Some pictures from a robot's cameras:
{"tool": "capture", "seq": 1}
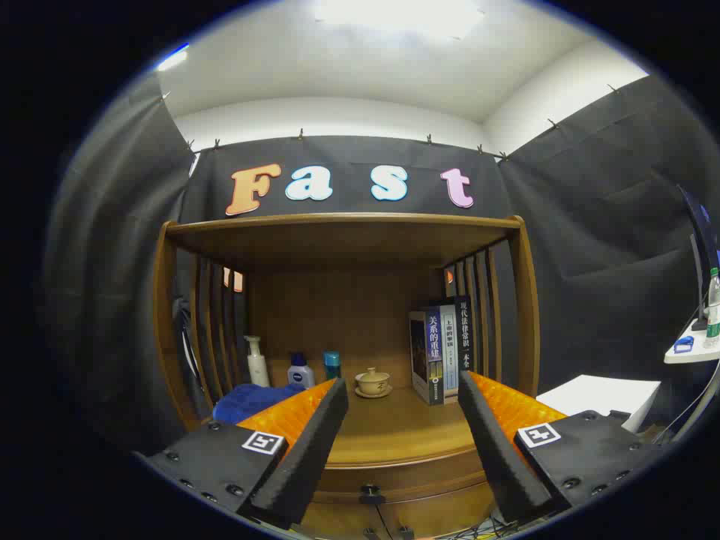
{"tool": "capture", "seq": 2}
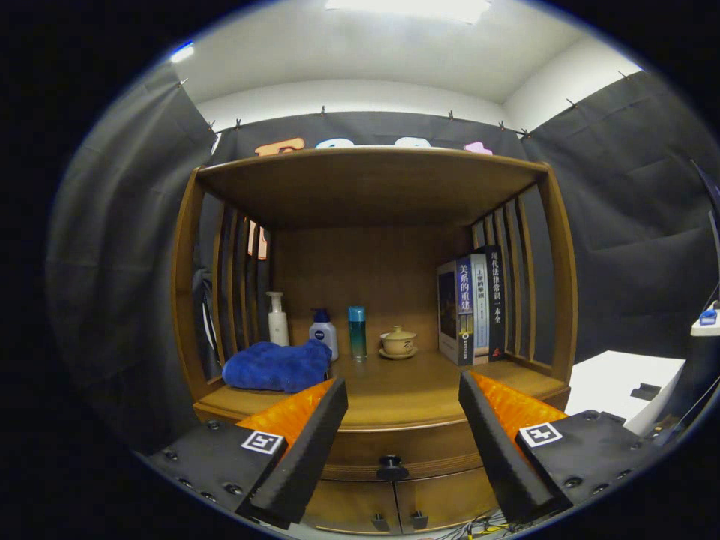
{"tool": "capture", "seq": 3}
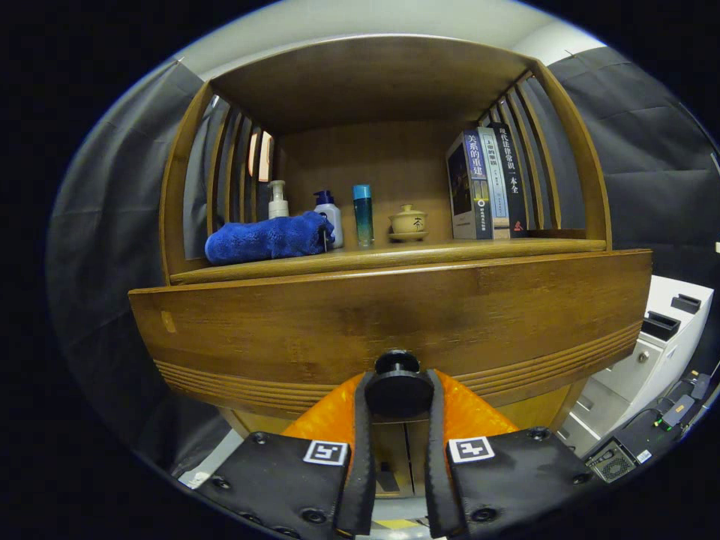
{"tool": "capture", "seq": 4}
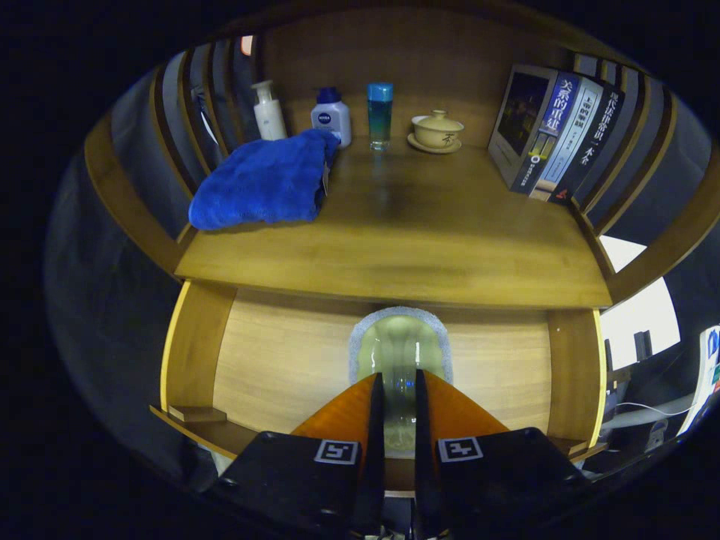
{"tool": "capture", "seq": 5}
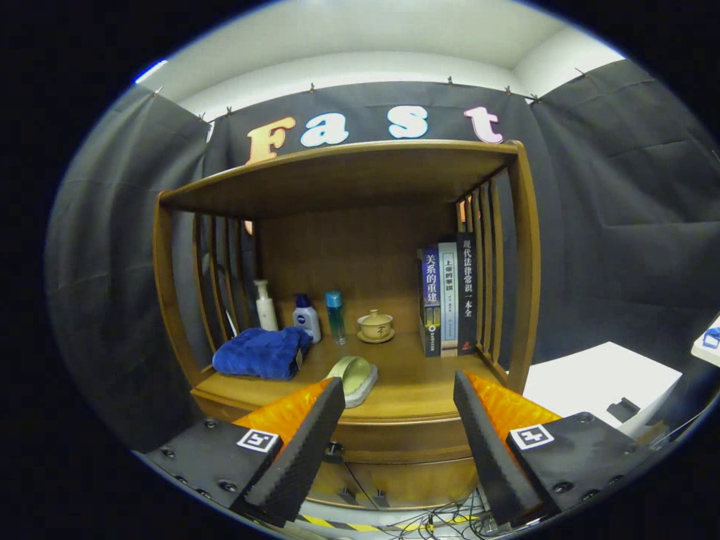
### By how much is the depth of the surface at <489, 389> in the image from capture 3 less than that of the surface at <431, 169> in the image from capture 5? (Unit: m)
0.191 meters

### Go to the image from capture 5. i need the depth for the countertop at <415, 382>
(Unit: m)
About 0.363 meters

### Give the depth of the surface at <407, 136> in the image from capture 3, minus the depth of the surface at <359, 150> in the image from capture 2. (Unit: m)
0.241 meters

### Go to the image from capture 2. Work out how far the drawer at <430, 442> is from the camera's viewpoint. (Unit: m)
About 0.223 meters

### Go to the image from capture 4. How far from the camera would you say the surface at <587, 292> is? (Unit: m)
About 0.190 meters

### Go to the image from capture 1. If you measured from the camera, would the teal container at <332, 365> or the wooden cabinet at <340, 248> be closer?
The wooden cabinet

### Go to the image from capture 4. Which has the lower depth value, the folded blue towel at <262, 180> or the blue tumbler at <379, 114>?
The folded blue towel

